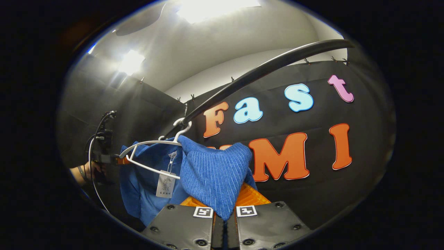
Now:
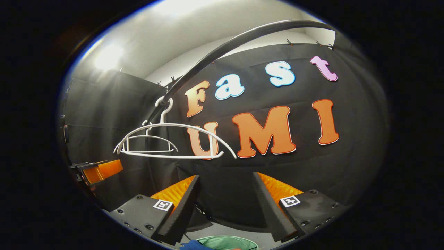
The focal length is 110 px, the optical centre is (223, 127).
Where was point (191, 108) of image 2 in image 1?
[209, 129]
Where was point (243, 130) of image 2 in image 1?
[258, 156]
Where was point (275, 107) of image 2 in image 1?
[292, 133]
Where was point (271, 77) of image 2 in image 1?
[290, 101]
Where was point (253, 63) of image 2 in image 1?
[272, 86]
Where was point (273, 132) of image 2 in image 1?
[289, 158]
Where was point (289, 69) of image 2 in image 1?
[308, 92]
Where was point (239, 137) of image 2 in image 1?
[253, 162]
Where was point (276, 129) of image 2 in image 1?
[291, 156]
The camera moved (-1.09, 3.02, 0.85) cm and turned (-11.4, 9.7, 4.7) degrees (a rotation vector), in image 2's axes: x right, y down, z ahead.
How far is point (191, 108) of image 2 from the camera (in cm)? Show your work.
Same point in image 1: (209, 129)
Lens distortion: small
Corrected for the turn = (209, 129) rotated by (11.4, -9.7, -4.7) degrees = (188, 109)
Shift in x = 188 − 191 = -3 px, too small to triangulate
Estimated depth ≈ 90.1 cm
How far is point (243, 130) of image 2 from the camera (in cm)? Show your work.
Same point in image 1: (258, 156)
Lens distortion: too large to triangulate
Estimated depth ≈ 69.0 cm
